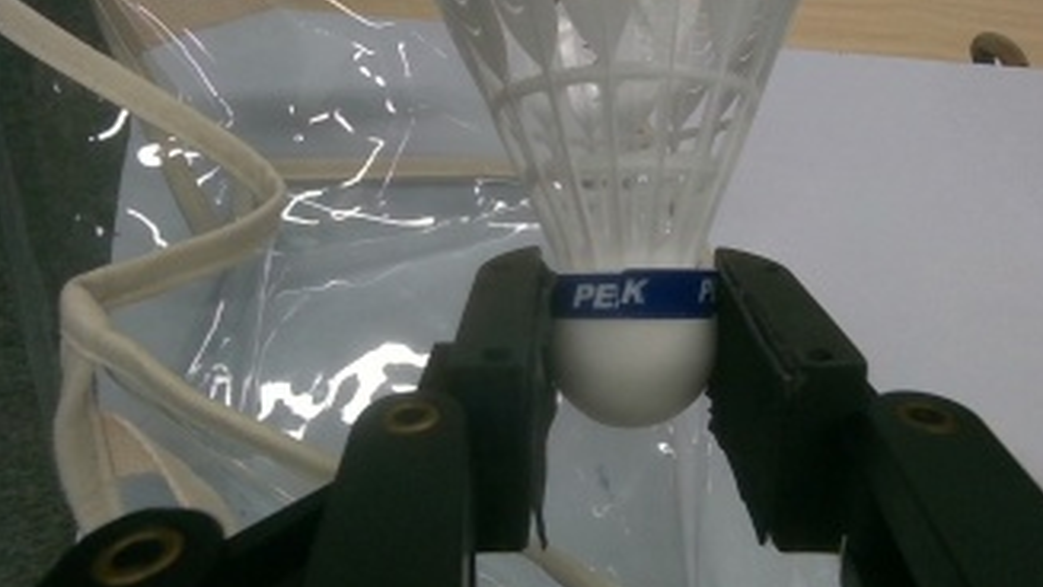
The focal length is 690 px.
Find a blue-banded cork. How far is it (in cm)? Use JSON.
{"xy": [629, 362], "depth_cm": 9.4}
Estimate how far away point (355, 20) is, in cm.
37.5
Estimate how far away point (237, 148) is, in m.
0.199
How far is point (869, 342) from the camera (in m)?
0.378
